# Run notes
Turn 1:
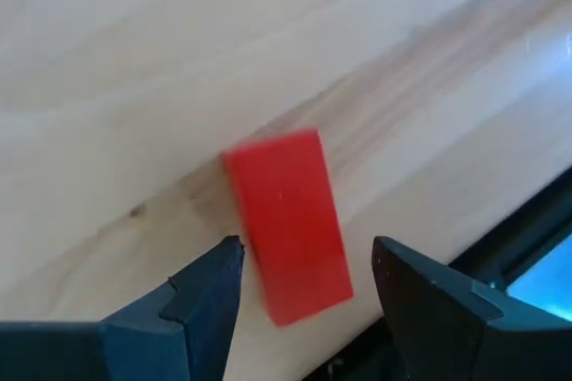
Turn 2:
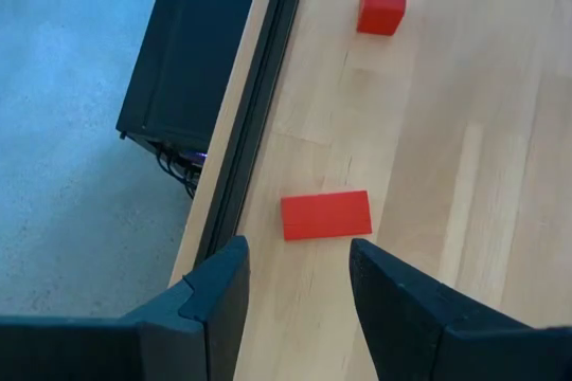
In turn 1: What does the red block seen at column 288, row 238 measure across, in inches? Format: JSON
{"result_in": 1.2}
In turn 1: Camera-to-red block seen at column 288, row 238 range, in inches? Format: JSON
{"result_in": 4.3}
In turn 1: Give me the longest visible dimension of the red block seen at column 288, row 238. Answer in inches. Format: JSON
{"result_in": 2.4}
